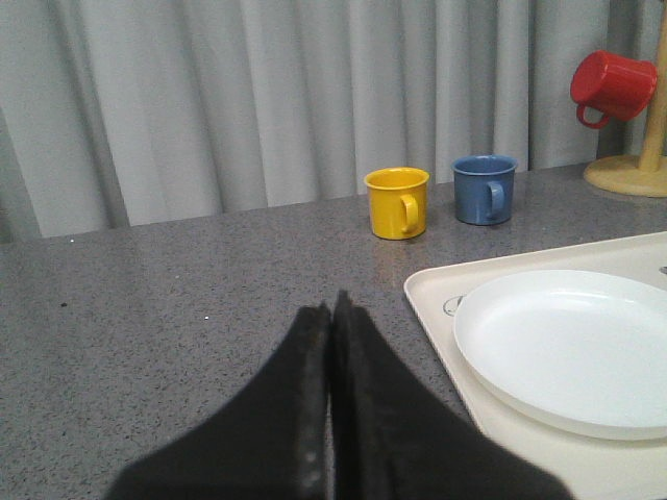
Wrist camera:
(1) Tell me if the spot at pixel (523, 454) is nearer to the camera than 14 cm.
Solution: No
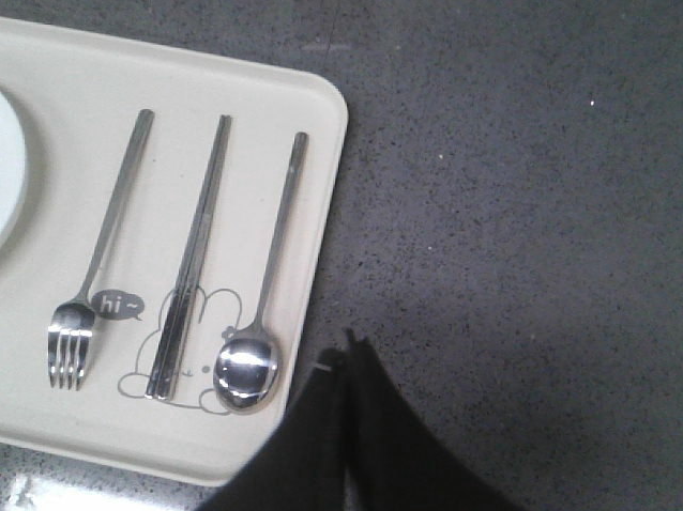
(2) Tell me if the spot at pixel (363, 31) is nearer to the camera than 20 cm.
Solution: No
